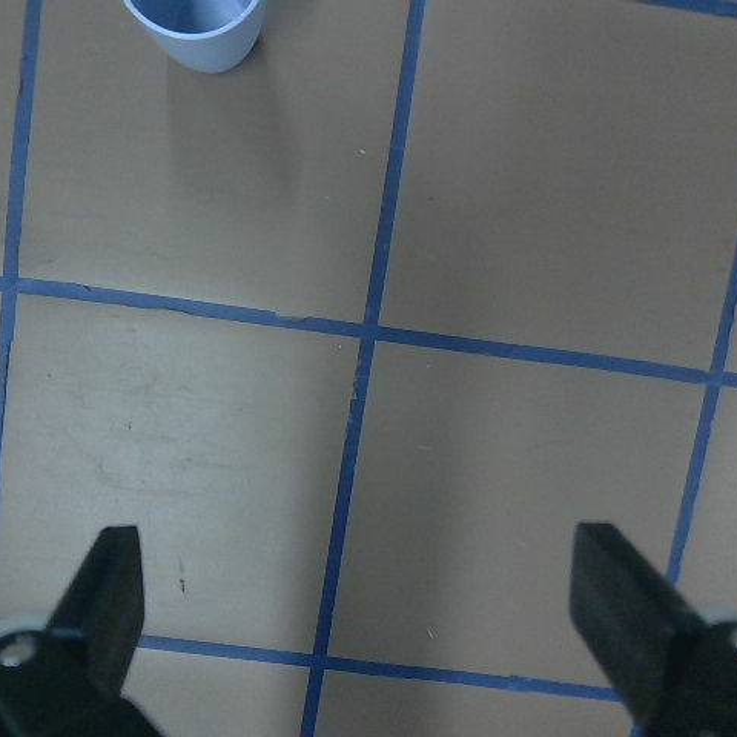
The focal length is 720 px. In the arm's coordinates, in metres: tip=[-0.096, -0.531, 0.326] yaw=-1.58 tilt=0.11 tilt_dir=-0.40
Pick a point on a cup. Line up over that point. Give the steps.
Cup: pixel (208, 37)
Going straight down, the gripper lands at: (312, 372)
Offset right in the image ≈ -0.054 m
Offset up in the image ≈ 0.184 m
Image right, in the arm's axes = (cos(yaw), sin(yaw)) = (cos(-1.58), sin(-1.58)) = (-0.009, -1.000)
Image up, in the arm's axes = (-sin(yaw), cos(yaw)) = (1.000, -0.009)
Move = offset right × image right + offset up × image up = -0.054 × (-0.009, -1.000) + 0.184 × (1.000, -0.009) = (0.184, 0.052) m
Target = tip + move = (-0.096, -0.531) + (0.184, 0.052) = (0.088, -0.479) m
Length of the move = √(0.184² + 0.052²) = 0.191 m
Already lined up (within 0.02 m)? 0.191 ≥ 0.02, so no
